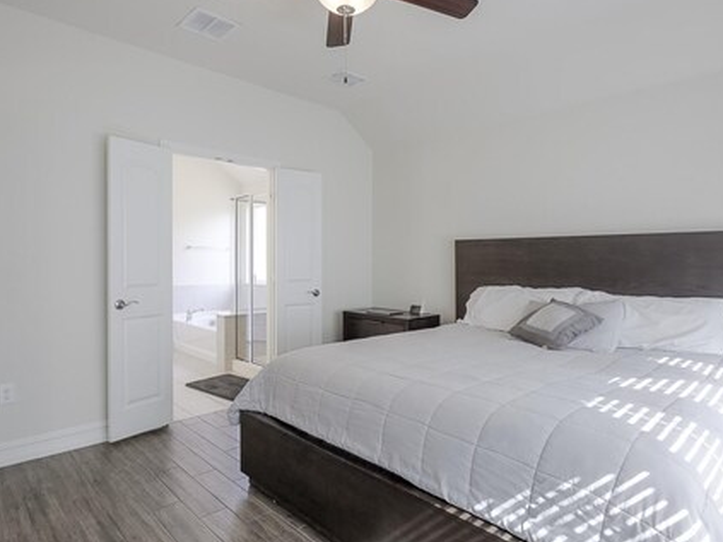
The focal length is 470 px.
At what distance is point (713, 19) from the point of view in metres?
2.63

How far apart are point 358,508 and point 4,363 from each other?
2.32 metres

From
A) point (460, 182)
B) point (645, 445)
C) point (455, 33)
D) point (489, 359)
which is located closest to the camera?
point (645, 445)

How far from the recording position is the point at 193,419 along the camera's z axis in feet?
11.9

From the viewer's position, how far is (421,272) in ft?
15.2

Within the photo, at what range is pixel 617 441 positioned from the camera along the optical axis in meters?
1.38

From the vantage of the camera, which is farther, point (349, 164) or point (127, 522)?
point (349, 164)

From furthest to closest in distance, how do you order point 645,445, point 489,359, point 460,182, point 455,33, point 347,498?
point 460,182 → point 455,33 → point 489,359 → point 347,498 → point 645,445

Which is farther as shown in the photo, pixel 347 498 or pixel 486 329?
pixel 486 329

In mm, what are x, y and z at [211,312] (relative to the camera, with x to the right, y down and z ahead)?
(-2326, 626, 7253)

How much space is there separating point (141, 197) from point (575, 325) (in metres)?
2.93

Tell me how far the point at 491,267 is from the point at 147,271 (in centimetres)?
266

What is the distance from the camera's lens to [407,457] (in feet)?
5.70

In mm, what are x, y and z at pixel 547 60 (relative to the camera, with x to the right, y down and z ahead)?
(1280, -1452, 3266)

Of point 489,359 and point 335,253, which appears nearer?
point 489,359

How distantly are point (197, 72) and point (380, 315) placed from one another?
255 cm

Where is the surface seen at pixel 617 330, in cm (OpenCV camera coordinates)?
(145, 34, 273)

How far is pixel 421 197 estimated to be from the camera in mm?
4610

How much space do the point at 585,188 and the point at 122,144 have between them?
328 centimetres

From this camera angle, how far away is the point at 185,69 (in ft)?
11.7

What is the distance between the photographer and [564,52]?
316cm

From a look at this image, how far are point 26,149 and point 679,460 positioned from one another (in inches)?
138

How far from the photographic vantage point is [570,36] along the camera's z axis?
3.00m
